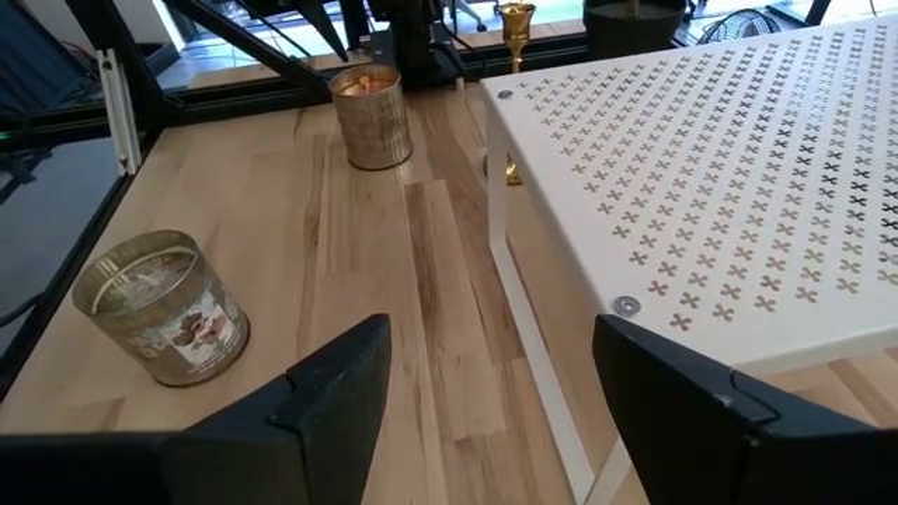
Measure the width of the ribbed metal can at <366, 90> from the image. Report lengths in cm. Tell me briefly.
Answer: The true width of the ribbed metal can at <366, 90> is 7.0cm.
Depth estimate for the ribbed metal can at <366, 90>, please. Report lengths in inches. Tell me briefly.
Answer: Along the camera's viewing axis, the ribbed metal can at <366, 90> is 19.4in out.
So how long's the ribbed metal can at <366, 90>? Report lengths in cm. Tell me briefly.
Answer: A ruler laid along the ribbed metal can at <366, 90> would read about 11.3cm.
